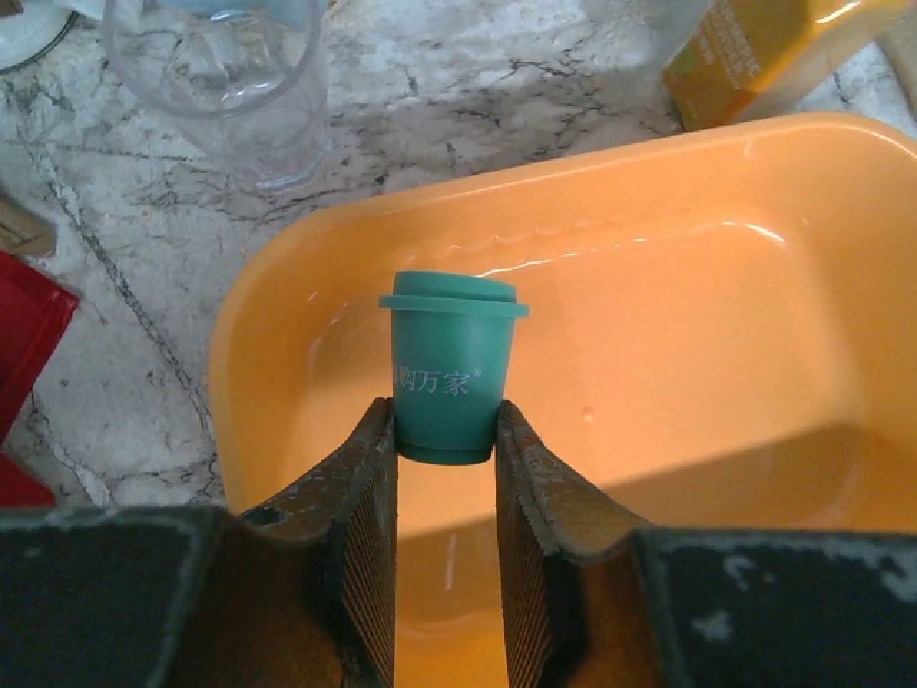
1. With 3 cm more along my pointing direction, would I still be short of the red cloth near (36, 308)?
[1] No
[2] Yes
[2]
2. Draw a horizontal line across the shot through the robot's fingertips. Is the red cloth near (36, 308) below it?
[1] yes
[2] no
[2]
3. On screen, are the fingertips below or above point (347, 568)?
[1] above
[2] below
[1]
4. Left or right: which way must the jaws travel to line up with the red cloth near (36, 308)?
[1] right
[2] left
[2]
